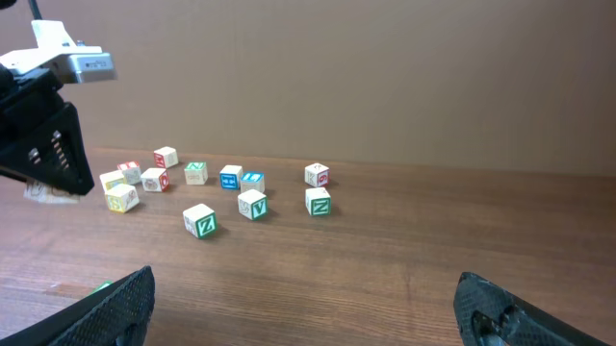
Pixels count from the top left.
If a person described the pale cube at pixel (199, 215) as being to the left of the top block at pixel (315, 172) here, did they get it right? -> yes
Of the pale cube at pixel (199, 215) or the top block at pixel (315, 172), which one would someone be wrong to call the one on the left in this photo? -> the top block
